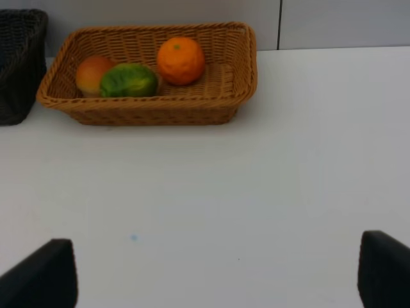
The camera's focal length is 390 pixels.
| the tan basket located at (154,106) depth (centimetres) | 49.4 |
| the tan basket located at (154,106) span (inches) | 11.3 |
